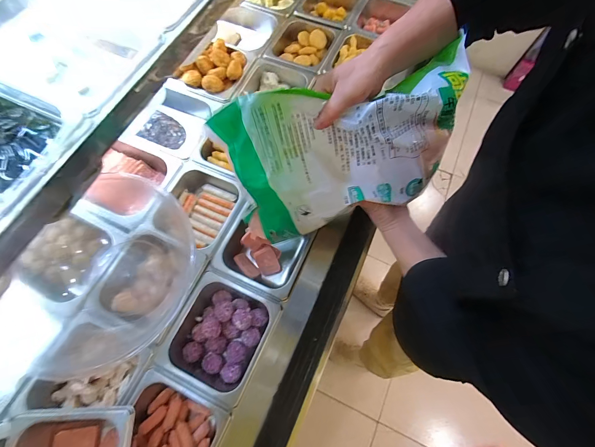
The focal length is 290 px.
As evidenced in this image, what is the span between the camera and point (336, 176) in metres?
0.420

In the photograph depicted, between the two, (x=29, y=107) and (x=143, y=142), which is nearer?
(x=29, y=107)

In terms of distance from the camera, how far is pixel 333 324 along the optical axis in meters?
0.493

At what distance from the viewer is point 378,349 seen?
2.682ft

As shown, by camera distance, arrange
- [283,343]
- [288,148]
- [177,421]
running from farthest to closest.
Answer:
[283,343] > [177,421] > [288,148]

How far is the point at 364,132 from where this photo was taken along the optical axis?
369mm

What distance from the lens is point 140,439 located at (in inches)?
17.81

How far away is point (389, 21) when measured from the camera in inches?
32.77

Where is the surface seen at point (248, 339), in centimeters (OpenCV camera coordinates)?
(-8.6, 20.5, 50.5)

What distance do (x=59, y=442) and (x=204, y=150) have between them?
0.542 metres

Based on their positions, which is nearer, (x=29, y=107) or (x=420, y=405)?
(x=29, y=107)

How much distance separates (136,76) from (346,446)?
133.4 centimetres

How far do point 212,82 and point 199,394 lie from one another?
0.640 metres

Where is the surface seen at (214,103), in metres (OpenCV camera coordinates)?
(-0.196, -0.282, 0.674)

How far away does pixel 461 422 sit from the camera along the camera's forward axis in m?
1.082

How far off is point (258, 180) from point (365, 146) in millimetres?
161

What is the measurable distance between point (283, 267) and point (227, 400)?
249 millimetres

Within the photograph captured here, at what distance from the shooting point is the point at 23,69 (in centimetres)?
56.5

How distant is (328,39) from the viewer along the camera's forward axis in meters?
0.756

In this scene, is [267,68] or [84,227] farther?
[267,68]

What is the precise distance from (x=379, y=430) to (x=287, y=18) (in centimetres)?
144.2

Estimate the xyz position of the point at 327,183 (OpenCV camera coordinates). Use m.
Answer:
(0.044, -0.059, 0.423)

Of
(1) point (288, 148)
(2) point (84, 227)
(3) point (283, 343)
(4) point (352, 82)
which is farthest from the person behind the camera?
(3) point (283, 343)
